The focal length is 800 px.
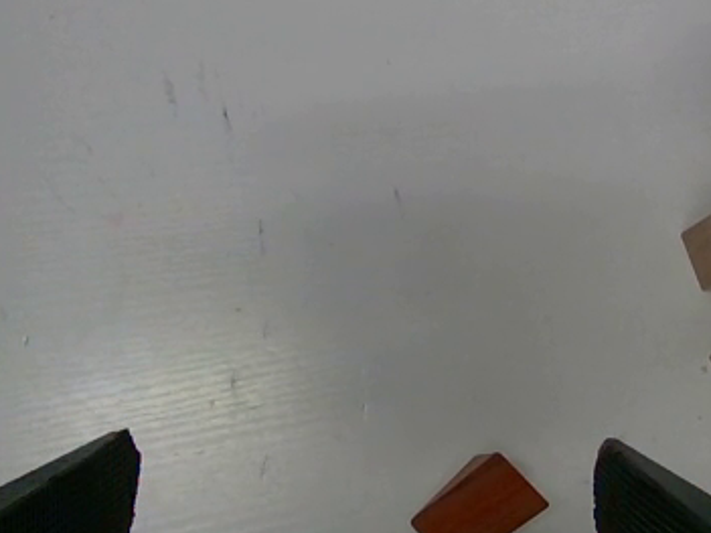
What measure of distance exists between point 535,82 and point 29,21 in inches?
9.29

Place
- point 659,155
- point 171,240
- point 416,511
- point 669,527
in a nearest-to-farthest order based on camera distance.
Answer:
1. point 669,527
2. point 416,511
3. point 171,240
4. point 659,155

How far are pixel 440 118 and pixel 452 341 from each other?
10.6 centimetres

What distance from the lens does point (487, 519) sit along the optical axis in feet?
1.031

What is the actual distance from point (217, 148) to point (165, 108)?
3.0cm

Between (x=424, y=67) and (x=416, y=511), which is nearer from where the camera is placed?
(x=416, y=511)

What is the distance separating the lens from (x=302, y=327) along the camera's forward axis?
1.154 ft

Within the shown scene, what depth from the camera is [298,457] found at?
13.29 inches

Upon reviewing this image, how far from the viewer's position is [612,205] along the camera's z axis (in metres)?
0.374

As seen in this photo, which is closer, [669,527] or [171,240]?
[669,527]

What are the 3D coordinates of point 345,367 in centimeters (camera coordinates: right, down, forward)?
(-0.4, 4.5, 34.8)

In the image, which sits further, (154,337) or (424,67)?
(424,67)

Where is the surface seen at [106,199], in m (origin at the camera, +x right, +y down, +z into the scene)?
(-0.110, -0.029, 0.361)

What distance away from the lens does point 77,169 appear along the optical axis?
14.32 inches

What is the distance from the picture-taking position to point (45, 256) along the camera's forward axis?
0.353m

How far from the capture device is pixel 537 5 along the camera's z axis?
1.304 ft

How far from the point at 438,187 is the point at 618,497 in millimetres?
257

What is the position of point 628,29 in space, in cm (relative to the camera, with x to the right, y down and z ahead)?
(13.5, -11.6, 39.7)

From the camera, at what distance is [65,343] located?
1.130 feet

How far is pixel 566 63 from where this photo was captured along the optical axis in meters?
0.391

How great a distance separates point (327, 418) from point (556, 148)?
16.6cm

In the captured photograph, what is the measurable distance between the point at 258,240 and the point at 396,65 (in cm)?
10.6

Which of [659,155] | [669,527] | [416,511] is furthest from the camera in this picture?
[659,155]
